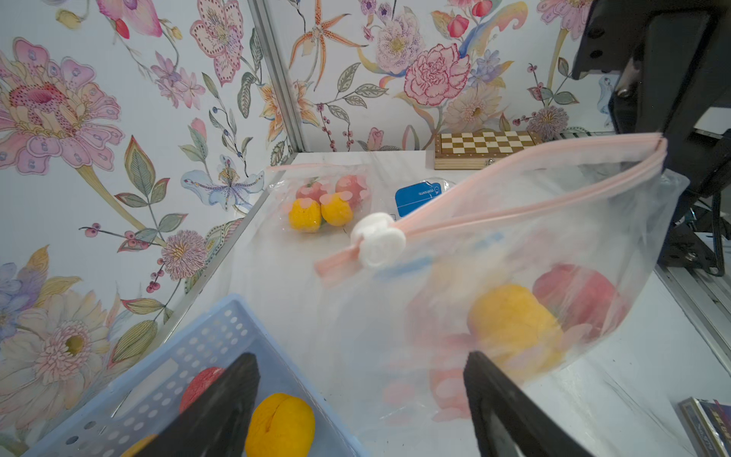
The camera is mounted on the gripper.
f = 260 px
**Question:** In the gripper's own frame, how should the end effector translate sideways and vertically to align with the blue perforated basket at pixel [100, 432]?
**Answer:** The in-plane displacement from the gripper axis to the blue perforated basket at pixel [100, 432] amounts to 271mm to the left and 213mm down.

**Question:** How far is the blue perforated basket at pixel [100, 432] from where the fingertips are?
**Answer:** Around 354mm to the blue perforated basket at pixel [100, 432].

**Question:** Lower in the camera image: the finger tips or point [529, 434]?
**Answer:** In the camera image, point [529, 434] appears lower than the finger tips.

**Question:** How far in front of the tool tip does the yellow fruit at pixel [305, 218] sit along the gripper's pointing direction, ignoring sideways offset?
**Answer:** Estimated 359mm.

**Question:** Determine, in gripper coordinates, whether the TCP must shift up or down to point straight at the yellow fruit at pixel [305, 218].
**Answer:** In the gripper's own frame, pointing straight at the yellow fruit at pixel [305, 218] requires the gripper to move down.

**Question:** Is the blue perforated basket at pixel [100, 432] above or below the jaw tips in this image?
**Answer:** The blue perforated basket at pixel [100, 432] appears below the jaw tips in the image.

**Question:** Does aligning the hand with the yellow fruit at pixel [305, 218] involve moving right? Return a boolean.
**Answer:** False

